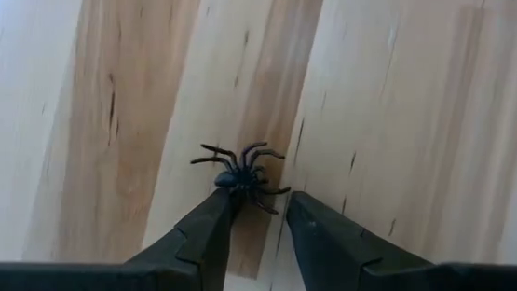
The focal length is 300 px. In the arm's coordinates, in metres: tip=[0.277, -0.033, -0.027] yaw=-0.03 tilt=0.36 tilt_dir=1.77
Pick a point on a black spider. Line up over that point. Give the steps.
Black spider: pixel (240, 176)
Spot straight below the gripper: (265, 205)
Offset right in the picture ~ -0.008 m
Offset up in the picture ~ 0.012 m
Picture right, in the arm's axes = (cos(yaw), sin(yaw)) = (cos(-0.03), sin(-0.03)) = (1.000, -0.030)
Picture up, in the arm's axes = (-sin(yaw), cos(yaw)) = (0.030, 1.000)
Move = offset right * picture right + offset up * picture up = -0.008 * (1.000, -0.030) + 0.012 * (0.030, 1.000) = (-0.008, 0.012) m
Goal = tip + move = (0.277, -0.033) + (-0.008, 0.012) = (0.269, -0.021) m
Distance to move = sqrt((-0.008)**2 + 0.012**2) = 0.014 m
Lined up before moving (within 0.02 m)? 0.014 < 0.02, so yes
